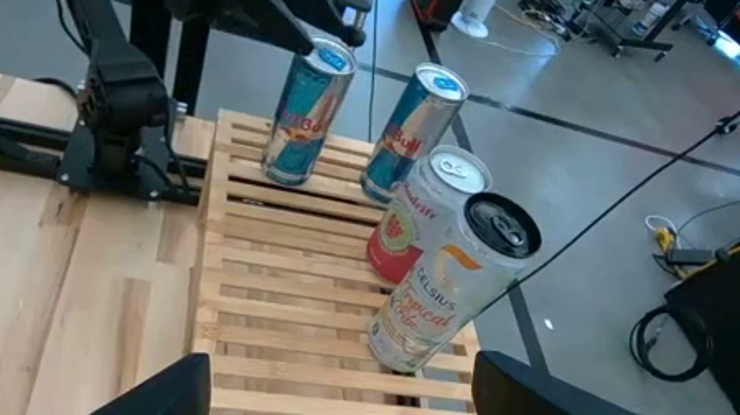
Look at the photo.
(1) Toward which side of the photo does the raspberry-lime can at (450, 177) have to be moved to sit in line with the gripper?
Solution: left
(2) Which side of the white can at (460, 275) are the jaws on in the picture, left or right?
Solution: left
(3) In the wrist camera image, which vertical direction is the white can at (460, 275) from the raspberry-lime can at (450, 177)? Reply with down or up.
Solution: down
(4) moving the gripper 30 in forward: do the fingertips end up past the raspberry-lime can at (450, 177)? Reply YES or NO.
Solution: YES
